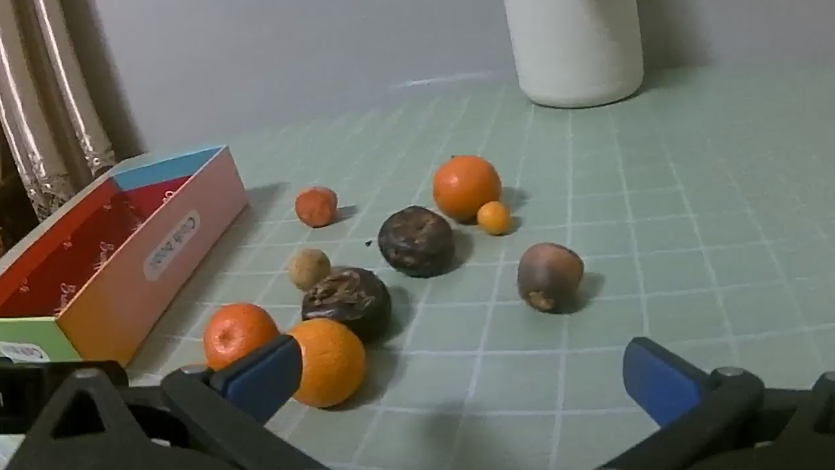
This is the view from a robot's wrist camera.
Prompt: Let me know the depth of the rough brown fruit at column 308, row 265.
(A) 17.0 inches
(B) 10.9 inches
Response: (B)

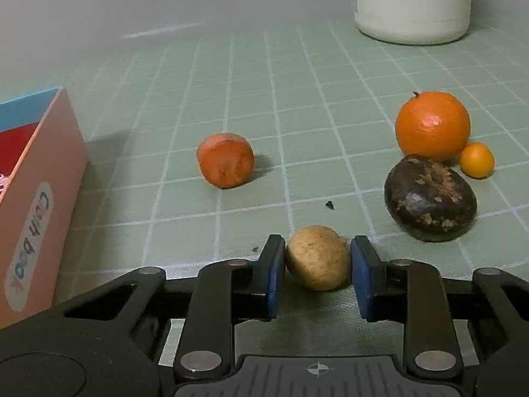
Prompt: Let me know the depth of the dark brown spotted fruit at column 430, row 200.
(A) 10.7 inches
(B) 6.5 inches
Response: (B)

